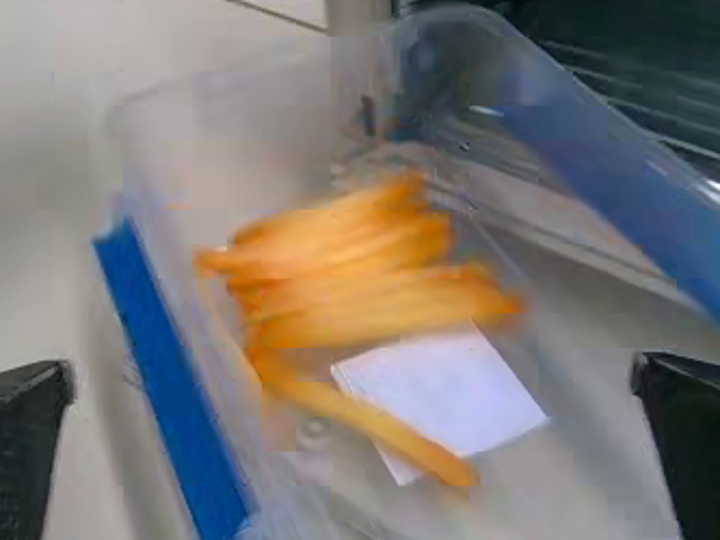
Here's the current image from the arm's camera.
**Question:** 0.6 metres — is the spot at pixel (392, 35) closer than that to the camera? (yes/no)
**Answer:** Yes

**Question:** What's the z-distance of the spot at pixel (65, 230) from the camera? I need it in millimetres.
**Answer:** 368 millimetres

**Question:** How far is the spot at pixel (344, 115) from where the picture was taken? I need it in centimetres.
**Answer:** 33.6 centimetres

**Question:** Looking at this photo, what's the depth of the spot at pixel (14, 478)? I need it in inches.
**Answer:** 3.2 inches

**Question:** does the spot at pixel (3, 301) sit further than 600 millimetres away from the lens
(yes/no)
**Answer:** No

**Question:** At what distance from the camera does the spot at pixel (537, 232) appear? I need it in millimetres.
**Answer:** 326 millimetres

